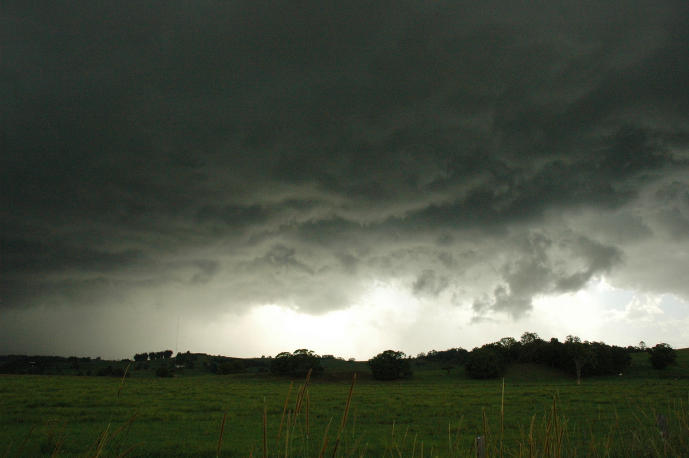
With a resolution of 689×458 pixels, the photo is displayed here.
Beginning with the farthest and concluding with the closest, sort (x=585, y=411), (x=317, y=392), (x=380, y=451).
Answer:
1. (x=317, y=392)
2. (x=585, y=411)
3. (x=380, y=451)

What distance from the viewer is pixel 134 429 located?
2095cm

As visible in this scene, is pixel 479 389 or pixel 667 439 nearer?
pixel 667 439

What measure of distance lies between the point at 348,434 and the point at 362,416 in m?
8.30

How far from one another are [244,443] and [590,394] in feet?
136

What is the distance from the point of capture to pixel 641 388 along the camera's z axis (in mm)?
51094

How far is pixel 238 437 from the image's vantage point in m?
19.4

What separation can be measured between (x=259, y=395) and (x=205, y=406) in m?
13.5

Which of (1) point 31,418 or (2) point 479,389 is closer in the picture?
(1) point 31,418

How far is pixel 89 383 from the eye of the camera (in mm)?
50594

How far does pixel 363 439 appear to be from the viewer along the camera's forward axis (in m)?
18.7

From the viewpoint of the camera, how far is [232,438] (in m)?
19.1

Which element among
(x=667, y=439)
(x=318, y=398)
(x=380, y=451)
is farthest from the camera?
(x=318, y=398)

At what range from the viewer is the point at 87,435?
59.4 feet

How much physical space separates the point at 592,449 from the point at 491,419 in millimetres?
24562

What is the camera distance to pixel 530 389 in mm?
49531

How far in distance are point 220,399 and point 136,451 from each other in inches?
842

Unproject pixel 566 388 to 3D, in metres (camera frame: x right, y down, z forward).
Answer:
(32.25, 23.15, 58.06)

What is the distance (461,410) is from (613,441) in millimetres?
16904

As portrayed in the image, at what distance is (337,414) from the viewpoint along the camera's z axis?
1071 inches

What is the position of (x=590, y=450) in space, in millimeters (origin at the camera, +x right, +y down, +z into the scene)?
(3141, 2833, 5102)

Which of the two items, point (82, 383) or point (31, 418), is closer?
point (31, 418)

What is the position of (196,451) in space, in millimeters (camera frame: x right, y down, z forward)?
(-5827, 8757, 15688)
